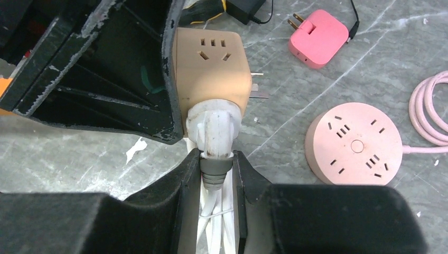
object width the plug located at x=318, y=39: 2.3 inches
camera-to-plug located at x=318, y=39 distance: 11.2 inches
